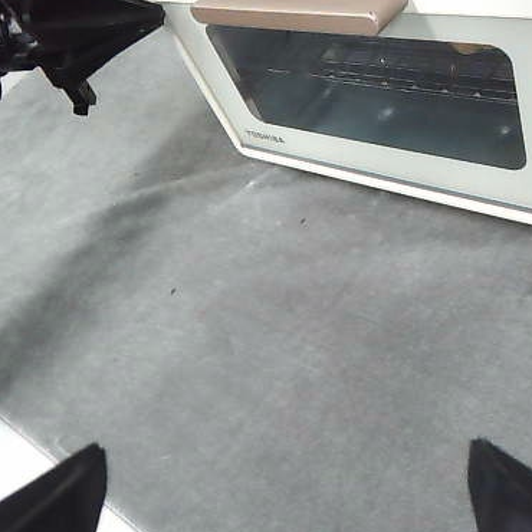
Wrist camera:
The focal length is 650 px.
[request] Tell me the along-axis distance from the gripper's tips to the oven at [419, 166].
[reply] ~33.4cm
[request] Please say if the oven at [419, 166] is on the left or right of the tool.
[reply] right
